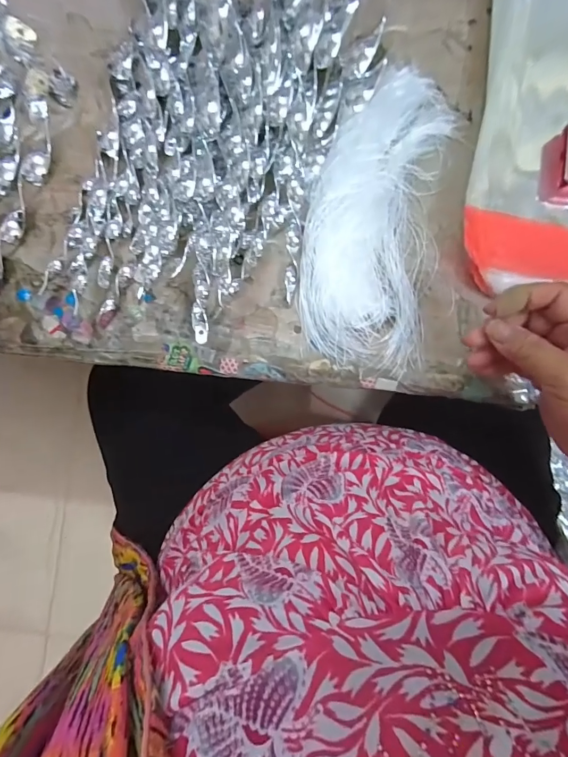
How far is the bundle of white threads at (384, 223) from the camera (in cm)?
35.1
